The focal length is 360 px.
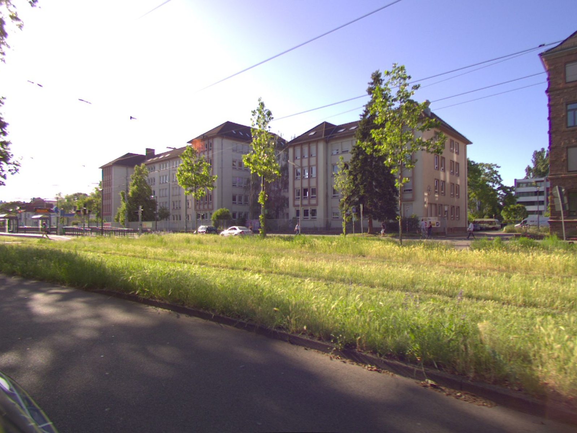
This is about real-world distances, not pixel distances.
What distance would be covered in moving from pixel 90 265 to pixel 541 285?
36.9 feet

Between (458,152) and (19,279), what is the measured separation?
56645mm

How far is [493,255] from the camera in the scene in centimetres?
1131

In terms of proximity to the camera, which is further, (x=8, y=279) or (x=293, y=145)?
(x=293, y=145)

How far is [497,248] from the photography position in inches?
500

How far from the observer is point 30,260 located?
12.7m

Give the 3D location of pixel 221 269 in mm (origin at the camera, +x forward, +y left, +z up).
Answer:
(10853, 1979, -1529)

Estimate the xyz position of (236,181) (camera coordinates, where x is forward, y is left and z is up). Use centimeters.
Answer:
(6938, 1000, 658)

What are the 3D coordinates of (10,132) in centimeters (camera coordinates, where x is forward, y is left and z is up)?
(2094, 1571, 462)

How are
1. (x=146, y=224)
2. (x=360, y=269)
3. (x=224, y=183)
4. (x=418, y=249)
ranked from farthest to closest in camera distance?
(x=146, y=224)
(x=224, y=183)
(x=418, y=249)
(x=360, y=269)

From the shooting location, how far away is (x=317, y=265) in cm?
1033

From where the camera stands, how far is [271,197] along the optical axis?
75771 mm

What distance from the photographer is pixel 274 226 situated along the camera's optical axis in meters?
58.4

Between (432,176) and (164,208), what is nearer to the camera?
(432,176)

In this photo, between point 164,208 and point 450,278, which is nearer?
point 450,278

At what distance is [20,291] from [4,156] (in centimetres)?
1464

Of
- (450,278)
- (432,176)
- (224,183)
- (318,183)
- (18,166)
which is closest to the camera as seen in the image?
(450,278)

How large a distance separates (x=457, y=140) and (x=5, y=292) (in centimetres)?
5821

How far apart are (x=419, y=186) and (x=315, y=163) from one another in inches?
689

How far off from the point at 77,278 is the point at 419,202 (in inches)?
1639

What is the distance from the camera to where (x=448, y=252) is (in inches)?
478

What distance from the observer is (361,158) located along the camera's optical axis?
3937 centimetres

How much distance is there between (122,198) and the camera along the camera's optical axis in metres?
81.0
